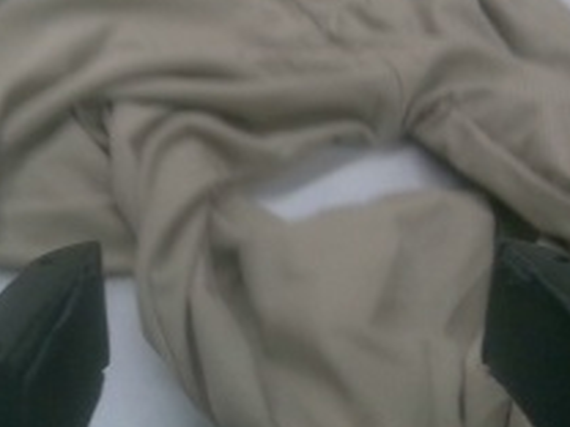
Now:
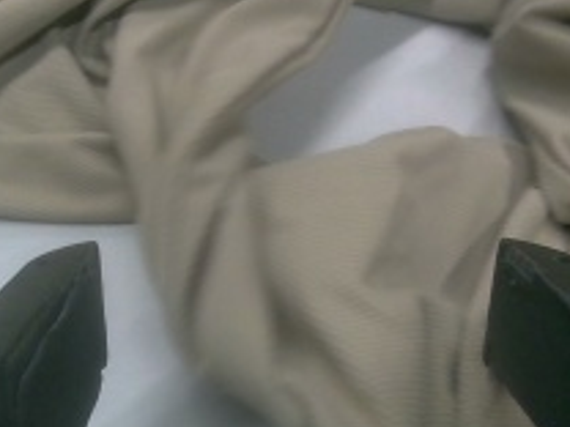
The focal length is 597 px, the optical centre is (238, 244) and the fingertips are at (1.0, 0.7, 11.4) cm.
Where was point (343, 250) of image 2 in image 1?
[347, 299]
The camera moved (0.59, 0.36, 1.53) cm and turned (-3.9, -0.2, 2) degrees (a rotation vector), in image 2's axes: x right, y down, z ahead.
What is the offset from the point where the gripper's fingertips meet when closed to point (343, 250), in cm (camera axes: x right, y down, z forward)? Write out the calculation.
In image 1: (347, 299)
Lens distortion: small
With the camera's turn undone = (347, 299) rotated by (3.9, 0.2, -2) degrees = (350, 254)
Shift in x = 350 − 343 = 7 px, too small to triangulate
Depth ≈ 10.7 cm
Right of the camera = (x − centre x) × depth / focal length = (343 − 238) × 10.7 / 597 = 1.9 cm
Down from the camera = (y − centre y) × depth / focal length = (250 − 244) × 10.7 / 597 = 0.1 cm
Offset = (right, down, depth) − fingertips = (1.9, 0.1, 10.7) − (1.0, 0.7, 11.4) = (0.9, -0.6, -0.7) cm
Between the fingers? yes
